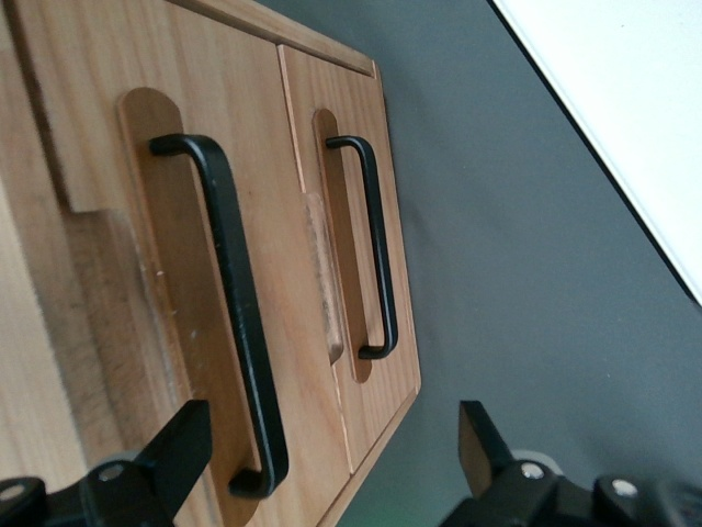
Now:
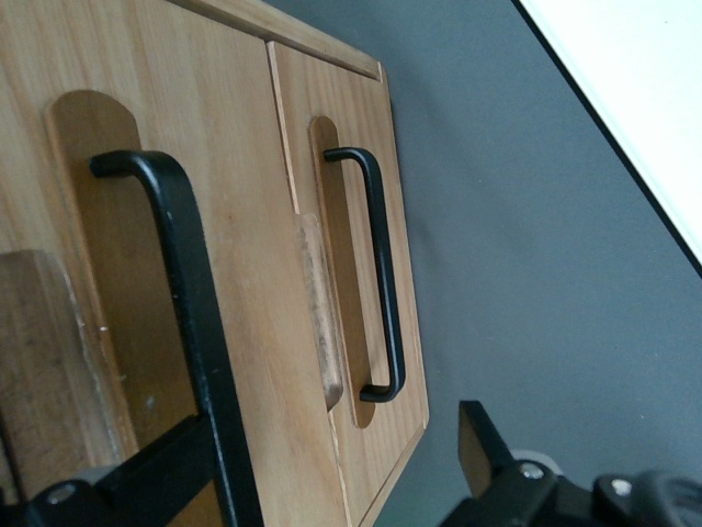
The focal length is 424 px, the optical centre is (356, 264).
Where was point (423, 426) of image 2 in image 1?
[416, 391]
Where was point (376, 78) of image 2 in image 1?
[371, 75]
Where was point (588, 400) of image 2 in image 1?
[562, 363]
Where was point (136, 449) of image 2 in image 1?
[184, 369]
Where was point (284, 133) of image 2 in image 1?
[292, 123]
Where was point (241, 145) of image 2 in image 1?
[258, 133]
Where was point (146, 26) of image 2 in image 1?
[184, 35]
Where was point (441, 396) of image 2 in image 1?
[431, 365]
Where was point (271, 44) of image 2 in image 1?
[281, 47]
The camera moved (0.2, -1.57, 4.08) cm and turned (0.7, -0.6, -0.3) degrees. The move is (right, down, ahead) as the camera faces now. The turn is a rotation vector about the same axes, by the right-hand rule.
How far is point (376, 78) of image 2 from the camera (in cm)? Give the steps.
Match in image 1: (371, 75)
Lens distortion: small
Corrected for the turn = (371, 75) rotated by (-0.7, 0.6, 0.3) degrees = (376, 81)
Disparity in y = 81 − 78 = 3 px, too small to triangulate
Depth ≈ 37.4 cm
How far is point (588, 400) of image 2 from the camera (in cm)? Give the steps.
Match in image 1: (562, 363)
Lens distortion: small
Corrected for the turn = (562, 363) rotated by (-0.7, 0.6, 0.3) degrees = (568, 370)
Disparity in y = 370 − 400 = -30 px
Pixels from centre = 370 − 264 = 106 px
Depth = (focal length × move down − pixels from centre × move ahead) / disparity = (424 × (-1.57) − 106 × 4.08) / (-30) = (-665.68 − 432.48) / (-30) = -1098.16 / (-30) = 36.6 cm
